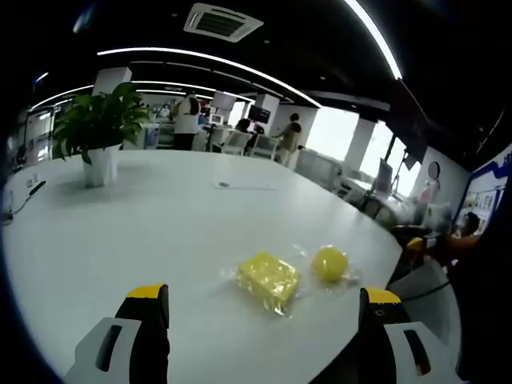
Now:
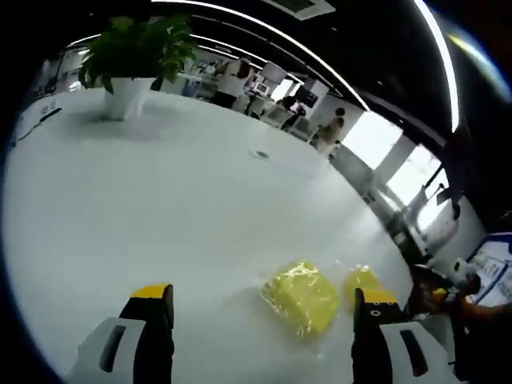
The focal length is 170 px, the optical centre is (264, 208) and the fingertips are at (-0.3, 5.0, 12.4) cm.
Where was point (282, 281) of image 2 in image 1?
[245, 269]
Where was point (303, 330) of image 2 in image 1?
[266, 300]
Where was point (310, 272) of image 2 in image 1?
[268, 258]
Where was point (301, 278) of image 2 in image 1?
[261, 264]
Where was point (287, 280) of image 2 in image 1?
[250, 267]
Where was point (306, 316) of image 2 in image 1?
[270, 290]
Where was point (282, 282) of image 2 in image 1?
[245, 269]
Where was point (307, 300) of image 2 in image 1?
[269, 278]
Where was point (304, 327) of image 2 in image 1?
[267, 298]
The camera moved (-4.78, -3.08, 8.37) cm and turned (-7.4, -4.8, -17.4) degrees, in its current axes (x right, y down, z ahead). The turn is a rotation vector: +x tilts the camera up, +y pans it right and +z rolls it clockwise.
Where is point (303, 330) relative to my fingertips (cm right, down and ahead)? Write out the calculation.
Match in image 1: (266, 300)
Lens distortion: too large to triangulate
Estimated depth ≈ 14.7 cm
Right of the camera ≈ 4.3 cm
Down from the camera ≈ 13.2 cm
From the fingertips = (right, down, depth) - fingertips = (4.3, 13.2, 14.7) - (-0.3, 5.0, 12.4) = (4.6, 8.2, 2.3) cm
Between the fingers? no
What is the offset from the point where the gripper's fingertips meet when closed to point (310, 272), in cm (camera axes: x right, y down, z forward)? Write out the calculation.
Match in image 1: (268, 258)
Lens distortion: too large to triangulate
Estimated depth ≈ 20.3 cm
Right of the camera ≈ 5.9 cm
Down from the camera ≈ 8.2 cm
From the fingertips = (right, down, depth) - fingertips = (5.9, 8.2, 20.3) - (-0.3, 5.0, 12.4) = (6.2, 3.2, 7.9) cm
Between the fingers? no
